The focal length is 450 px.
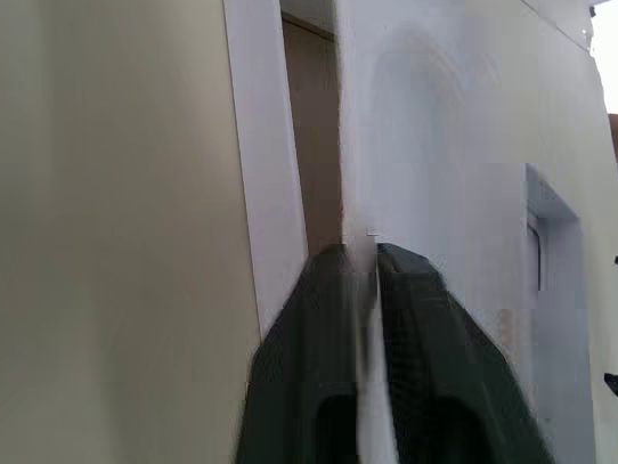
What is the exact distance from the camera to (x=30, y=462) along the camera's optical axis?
0.272 ft

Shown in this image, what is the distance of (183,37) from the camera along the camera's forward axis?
0.117 meters

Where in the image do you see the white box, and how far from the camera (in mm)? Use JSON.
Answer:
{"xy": [262, 161], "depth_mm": 122}

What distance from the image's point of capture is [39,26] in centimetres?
9.3

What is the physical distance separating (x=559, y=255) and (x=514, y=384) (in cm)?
27.7

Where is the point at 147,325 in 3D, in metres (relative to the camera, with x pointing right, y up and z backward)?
(-0.036, -0.021, -0.101)

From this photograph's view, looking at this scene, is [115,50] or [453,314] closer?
[453,314]

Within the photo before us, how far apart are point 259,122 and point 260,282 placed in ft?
0.142

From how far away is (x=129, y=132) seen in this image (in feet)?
0.340

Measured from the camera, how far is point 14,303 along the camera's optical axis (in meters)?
0.084

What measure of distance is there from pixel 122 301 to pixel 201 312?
0.020 meters

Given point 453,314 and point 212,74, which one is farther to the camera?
point 212,74

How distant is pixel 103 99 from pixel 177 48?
2.7cm

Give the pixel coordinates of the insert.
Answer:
(433, 115)

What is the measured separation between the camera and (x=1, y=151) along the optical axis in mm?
85

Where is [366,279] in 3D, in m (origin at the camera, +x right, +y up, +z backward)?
(0.012, -0.010, -0.091)

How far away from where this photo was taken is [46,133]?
91 millimetres

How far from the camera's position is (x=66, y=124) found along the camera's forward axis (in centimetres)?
9.4

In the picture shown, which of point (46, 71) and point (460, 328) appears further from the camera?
point (46, 71)
